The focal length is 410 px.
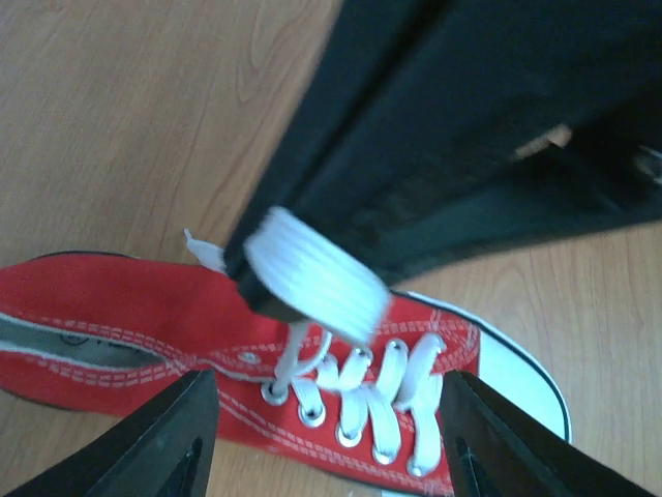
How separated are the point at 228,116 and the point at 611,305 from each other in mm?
257

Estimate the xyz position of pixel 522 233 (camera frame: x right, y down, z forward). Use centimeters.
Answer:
(3.2, -0.3, 6.6)

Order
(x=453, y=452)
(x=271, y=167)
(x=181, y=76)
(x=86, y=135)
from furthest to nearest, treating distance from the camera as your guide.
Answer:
1. (x=181, y=76)
2. (x=86, y=135)
3. (x=453, y=452)
4. (x=271, y=167)

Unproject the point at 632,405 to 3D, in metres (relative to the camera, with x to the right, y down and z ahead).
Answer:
(0.172, 0.087, 0.226)

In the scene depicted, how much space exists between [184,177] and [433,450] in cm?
17.7

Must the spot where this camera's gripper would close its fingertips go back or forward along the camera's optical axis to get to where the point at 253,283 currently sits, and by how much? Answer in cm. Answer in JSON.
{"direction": "back", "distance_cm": 3.7}

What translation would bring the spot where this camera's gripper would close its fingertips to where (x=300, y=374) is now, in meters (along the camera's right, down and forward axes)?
(-0.010, 0.011, 0.052)

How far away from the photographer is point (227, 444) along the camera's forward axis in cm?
18.2

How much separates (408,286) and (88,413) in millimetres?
165

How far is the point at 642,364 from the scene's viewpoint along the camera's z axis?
235 mm

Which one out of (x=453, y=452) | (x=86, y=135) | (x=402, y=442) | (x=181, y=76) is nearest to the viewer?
(x=453, y=452)

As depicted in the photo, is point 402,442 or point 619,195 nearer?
point 619,195

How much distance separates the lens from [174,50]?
0.242m

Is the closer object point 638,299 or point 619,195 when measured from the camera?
point 619,195

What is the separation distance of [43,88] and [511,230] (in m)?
0.254

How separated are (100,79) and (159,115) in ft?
0.130

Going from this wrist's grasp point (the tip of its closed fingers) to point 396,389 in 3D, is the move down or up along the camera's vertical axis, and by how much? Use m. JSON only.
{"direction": "down", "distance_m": 0.021}

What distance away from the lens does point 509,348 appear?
183mm

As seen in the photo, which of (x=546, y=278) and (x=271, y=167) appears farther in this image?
(x=546, y=278)

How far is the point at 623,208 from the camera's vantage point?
0.066 metres

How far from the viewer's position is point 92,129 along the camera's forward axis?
21.6 centimetres

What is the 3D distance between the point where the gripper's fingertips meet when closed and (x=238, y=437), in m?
0.062

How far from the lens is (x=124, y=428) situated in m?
0.065

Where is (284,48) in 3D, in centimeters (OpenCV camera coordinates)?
(-2.7, -13.0, 25.8)

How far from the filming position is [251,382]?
0.144 metres

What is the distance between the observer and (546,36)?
3.5 cm

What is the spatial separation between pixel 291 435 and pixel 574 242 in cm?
21.5
